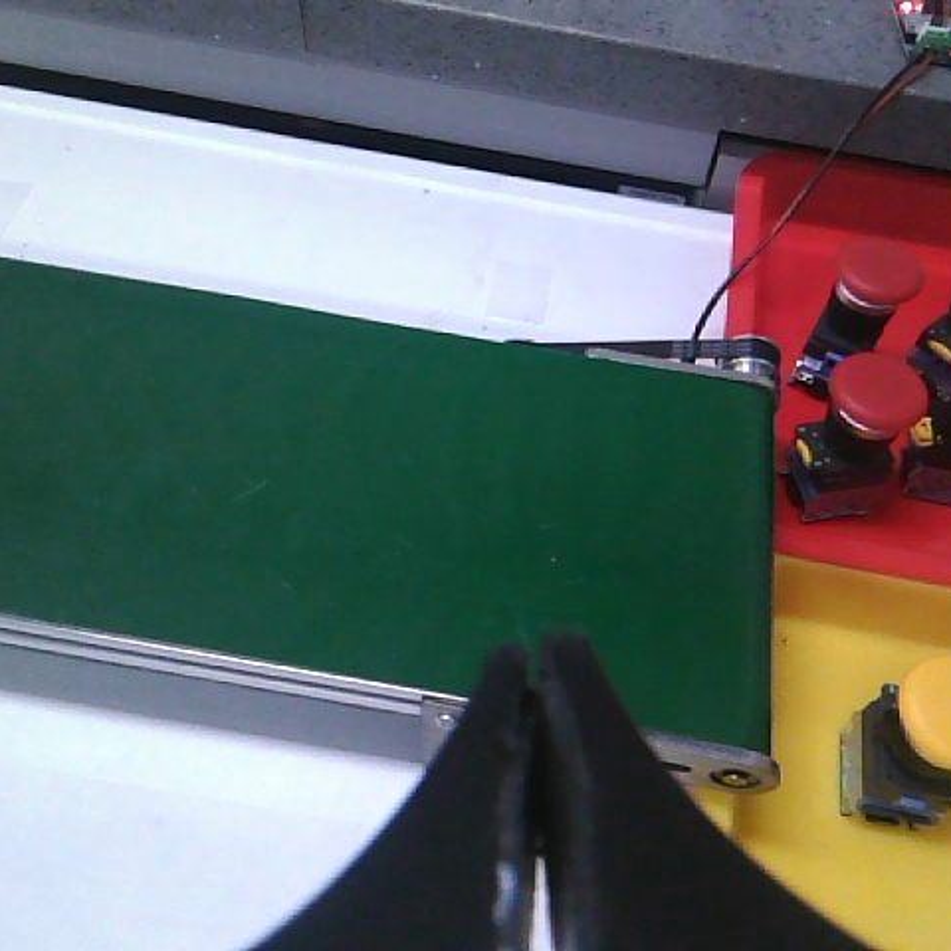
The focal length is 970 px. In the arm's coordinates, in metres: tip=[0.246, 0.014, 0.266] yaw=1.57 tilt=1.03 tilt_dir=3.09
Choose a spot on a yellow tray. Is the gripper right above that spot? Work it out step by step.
Yellow tray: pixel (833, 872)
Where the gripper would land: below the image
Offset right in the image ~ 0.117 m
Offset up in the image ~ 0.051 m
Image right, in the arm's axes = (cos(yaw), sin(yaw)) = (cos(1.57), sin(1.57)) = (0.001, 1.000)
Image up, in the arm's axes = (-sin(yaw), cos(yaw)) = (-1.000, 0.001)
Move = offset right * image right + offset up * image up = 0.117 * (0.001, 1.000) + 0.051 * (-1.000, 0.001) = (-0.051, 0.117) m
Goal = tip + move = (0.246, 0.014) + (-0.051, 0.117) = (0.195, 0.131) m
Length of the move = sqrt((-0.051)**2 + 0.117**2) = 0.128 m
Lined up (within 0.02 m)? 0.128 >= 0.02, so no
